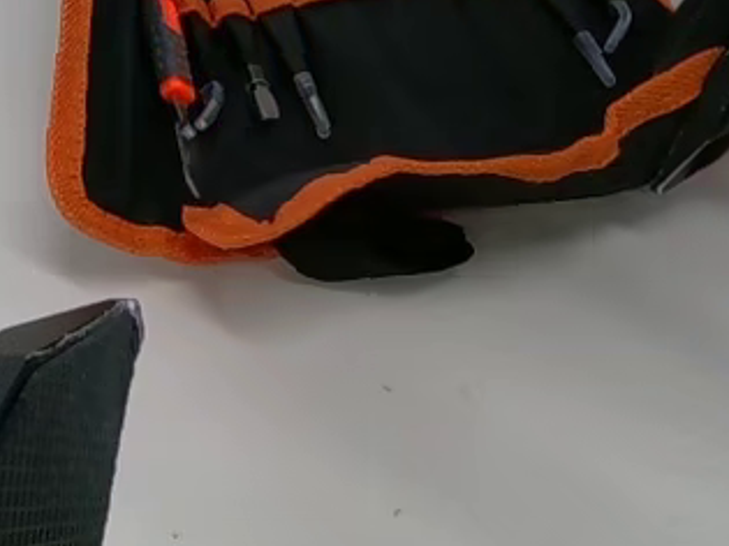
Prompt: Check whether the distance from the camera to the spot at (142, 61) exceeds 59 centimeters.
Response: nope

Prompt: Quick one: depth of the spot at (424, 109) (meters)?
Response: 0.263 meters

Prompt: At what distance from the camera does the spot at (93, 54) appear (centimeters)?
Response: 23.4 centimeters

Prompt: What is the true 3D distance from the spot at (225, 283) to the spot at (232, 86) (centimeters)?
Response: 6.8 centimeters

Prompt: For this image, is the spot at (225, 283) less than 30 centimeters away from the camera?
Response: yep

